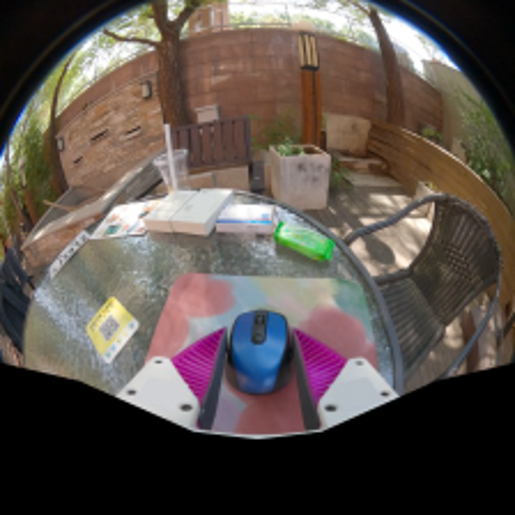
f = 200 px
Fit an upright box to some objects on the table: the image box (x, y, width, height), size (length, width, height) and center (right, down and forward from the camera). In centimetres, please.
1. green plastic package: [274, 221, 62, 39]; [9.1, 4.0, 2.0]; [7.0, -2.1, 29.4] cm

